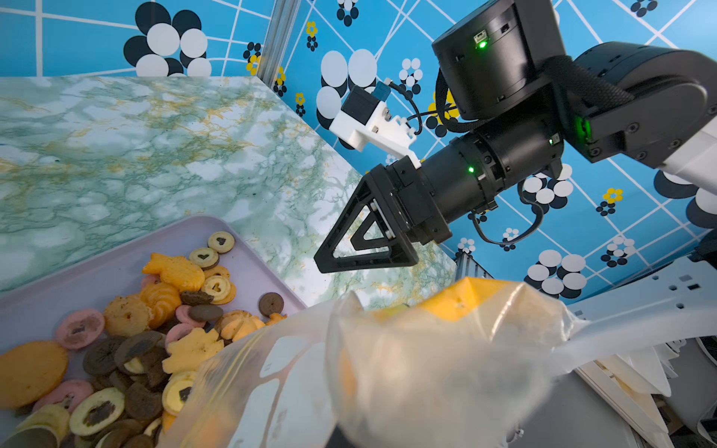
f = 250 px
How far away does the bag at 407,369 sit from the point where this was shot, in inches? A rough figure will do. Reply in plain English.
Along the camera's viewing axis, the bag at 407,369 is 3 inches out.
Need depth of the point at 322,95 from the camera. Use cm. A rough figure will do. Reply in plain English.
The point at 322,95 has a depth from the camera of 69 centimetres.
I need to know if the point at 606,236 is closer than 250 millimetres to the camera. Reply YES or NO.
NO
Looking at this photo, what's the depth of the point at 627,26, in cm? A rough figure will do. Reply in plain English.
The distance between the lens and the point at 627,26 is 43 centimetres.
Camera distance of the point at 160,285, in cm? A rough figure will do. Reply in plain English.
The point at 160,285 appears at a camera distance of 26 centimetres.
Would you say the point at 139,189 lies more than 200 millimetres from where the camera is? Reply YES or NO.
YES
